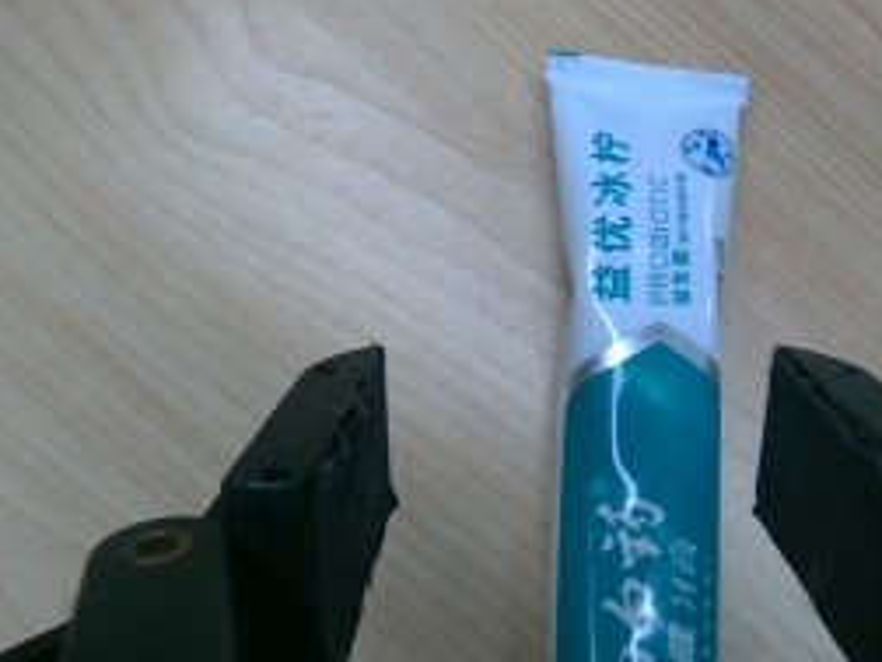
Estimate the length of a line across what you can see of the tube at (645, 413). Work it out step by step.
Physical size ≈ 3.2 cm
Edges: (554, 413), (719, 413)
Size in pixels = 719 - 554 = 165 px
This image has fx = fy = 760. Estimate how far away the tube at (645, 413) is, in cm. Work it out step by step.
Depth = focal length * physical size / size in pixels = 760 * 3.2 / 165 = 14.7 cm
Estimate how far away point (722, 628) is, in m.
0.164
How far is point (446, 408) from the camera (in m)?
0.167
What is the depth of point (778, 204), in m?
0.175
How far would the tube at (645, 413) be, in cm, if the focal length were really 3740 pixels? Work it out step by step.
Depth = focal length * physical size / size in pixels = 3740 * 3.2 / 165 = 72.5 cm
